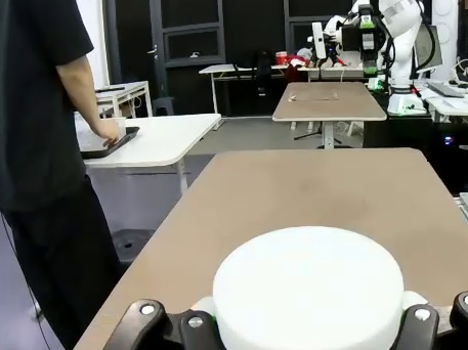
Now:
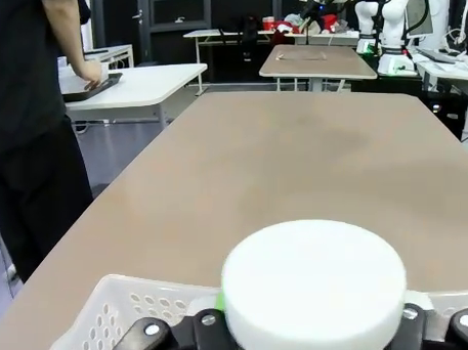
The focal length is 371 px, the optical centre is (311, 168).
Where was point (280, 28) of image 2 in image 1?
[293, 62]
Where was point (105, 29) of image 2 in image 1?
[121, 65]
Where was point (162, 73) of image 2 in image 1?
[178, 124]
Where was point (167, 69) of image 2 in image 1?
[183, 119]
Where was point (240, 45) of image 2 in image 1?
[254, 80]
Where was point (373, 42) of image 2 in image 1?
[383, 78]
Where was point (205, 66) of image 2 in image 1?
[219, 116]
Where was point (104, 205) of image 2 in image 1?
[132, 282]
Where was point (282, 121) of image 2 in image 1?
[290, 187]
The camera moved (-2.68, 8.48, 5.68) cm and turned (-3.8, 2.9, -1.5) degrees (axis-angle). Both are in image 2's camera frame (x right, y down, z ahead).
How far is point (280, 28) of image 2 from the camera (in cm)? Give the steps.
Match in image 1: (293, 62)
Lens distortion: too large to triangulate
Depth by eye: about 364.2 cm
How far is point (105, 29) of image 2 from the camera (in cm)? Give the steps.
Match in image 1: (121, 65)
Lens distortion: too large to triangulate
Depth by eye: about 436.3 cm
